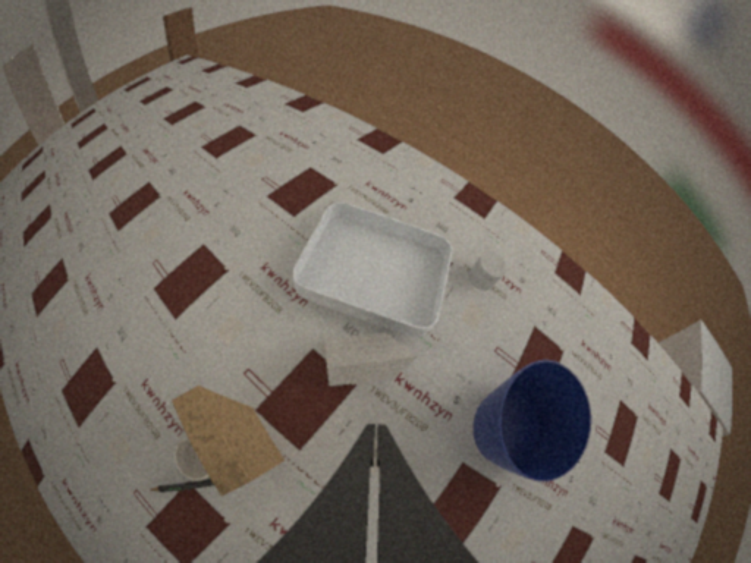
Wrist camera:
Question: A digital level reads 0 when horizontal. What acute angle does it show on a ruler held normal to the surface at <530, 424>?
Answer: ~90°

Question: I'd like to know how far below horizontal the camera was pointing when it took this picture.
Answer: ~60°

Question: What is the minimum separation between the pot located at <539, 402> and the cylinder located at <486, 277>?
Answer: ~11.1 centimetres

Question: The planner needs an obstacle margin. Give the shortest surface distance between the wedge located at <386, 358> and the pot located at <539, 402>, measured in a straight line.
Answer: ~8.1 centimetres

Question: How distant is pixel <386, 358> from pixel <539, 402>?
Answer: ~19.7 centimetres

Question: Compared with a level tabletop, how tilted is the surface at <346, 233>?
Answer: ~0°

